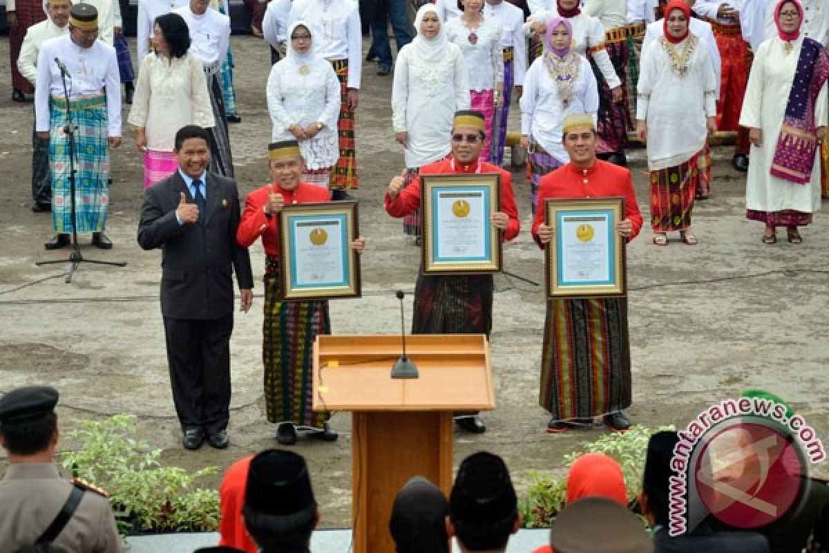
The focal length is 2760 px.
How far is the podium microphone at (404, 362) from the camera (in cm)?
1210.4
